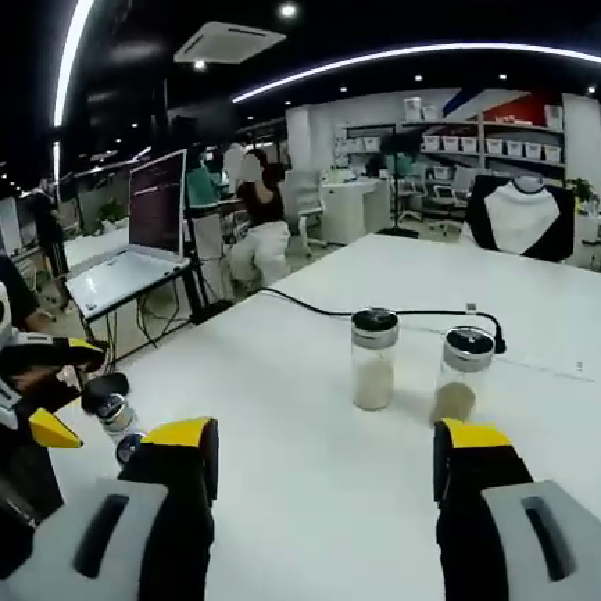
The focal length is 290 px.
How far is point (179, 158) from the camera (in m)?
0.512
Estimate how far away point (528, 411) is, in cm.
29.4
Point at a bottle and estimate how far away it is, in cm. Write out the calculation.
Location: (374, 326)
Opposite edges: (353, 359), (392, 359)
Size in the image = 392 − 353 = 39 px
True size ≈ 4.4 cm
Depth = focal length × true size / size in the image = 290 × 4.4 / 39 = 32.7 cm
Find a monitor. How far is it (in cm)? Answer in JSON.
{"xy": [157, 181], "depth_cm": 57.8}
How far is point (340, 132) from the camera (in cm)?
518.3
